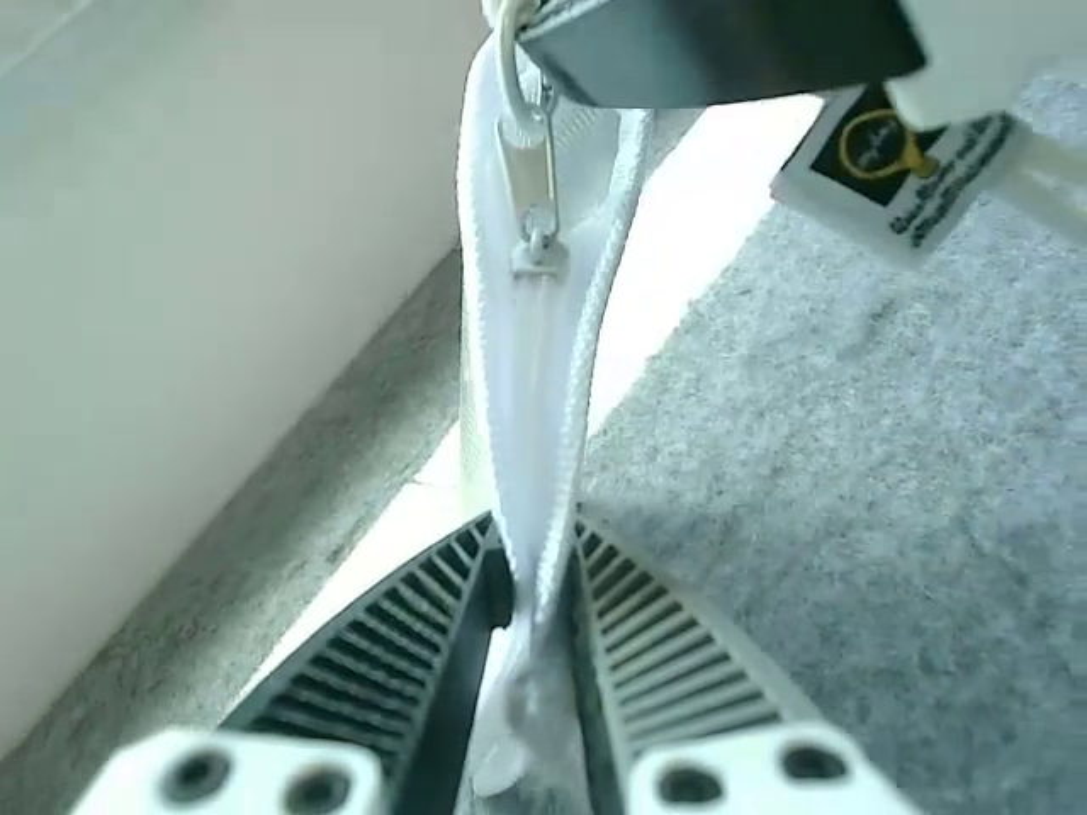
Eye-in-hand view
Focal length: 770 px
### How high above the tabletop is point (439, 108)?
6.9 cm

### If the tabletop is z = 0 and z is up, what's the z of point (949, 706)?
0.0 cm

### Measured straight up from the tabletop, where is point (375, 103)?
10.0 cm

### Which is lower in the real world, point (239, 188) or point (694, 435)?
Point (694, 435)

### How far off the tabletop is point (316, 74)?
13.5 cm

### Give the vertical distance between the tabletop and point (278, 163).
11.5 cm

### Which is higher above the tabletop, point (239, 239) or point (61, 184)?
Point (61, 184)

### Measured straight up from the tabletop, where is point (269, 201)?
10.3 cm

